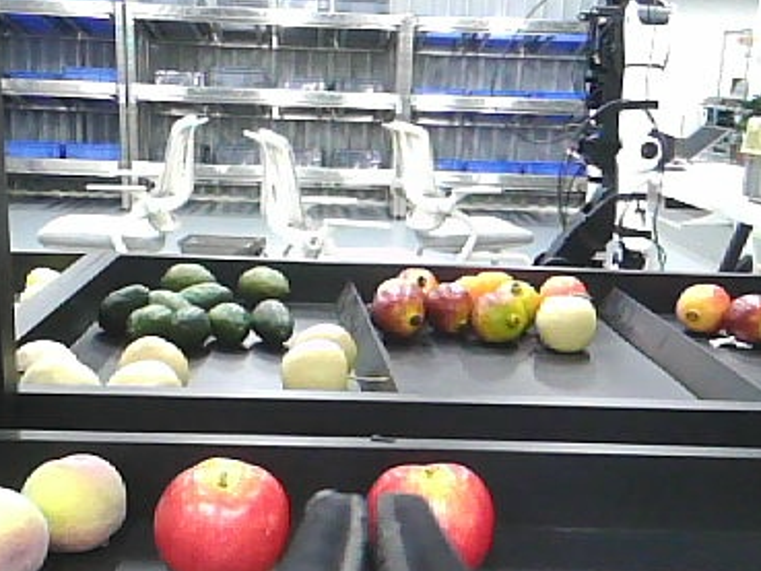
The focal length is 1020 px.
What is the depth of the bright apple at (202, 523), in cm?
72.3
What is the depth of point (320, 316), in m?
1.54
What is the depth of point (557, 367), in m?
1.32
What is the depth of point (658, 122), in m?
2.32
